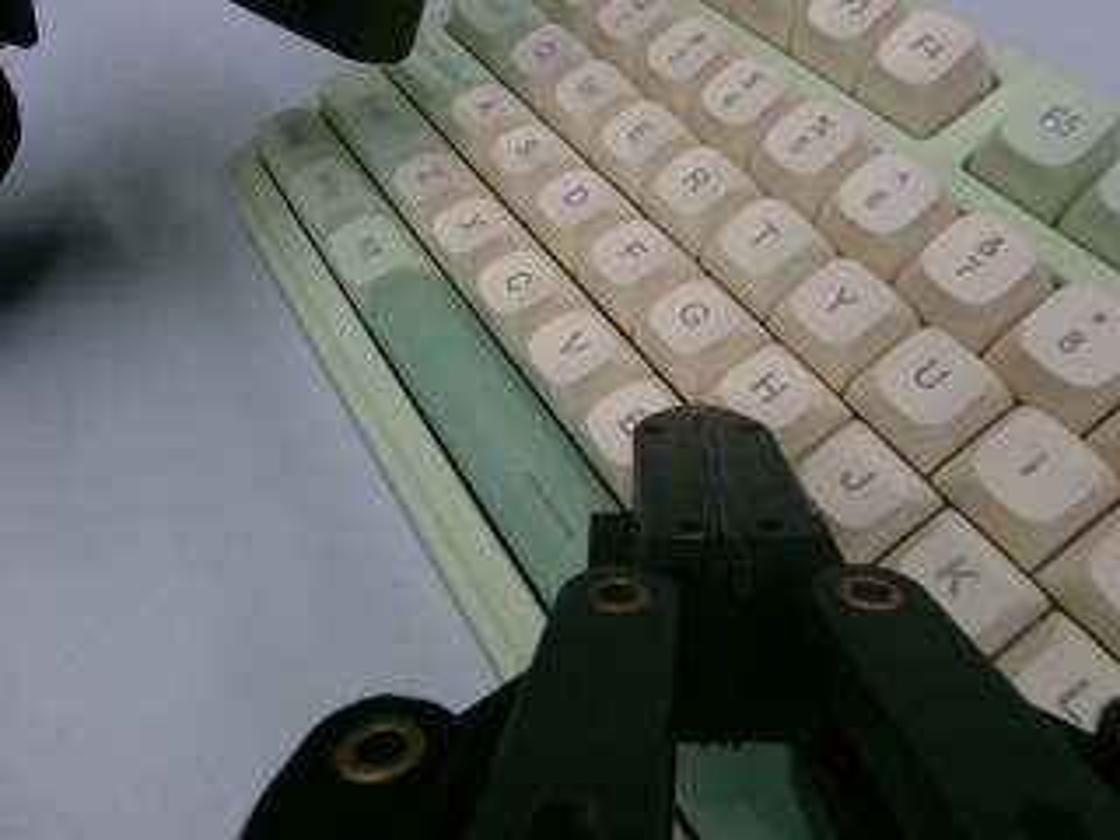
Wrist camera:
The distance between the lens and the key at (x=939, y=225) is 12.2 cm.
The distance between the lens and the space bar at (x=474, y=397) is 13.1 cm.
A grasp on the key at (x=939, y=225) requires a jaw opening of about 1.9 cm.
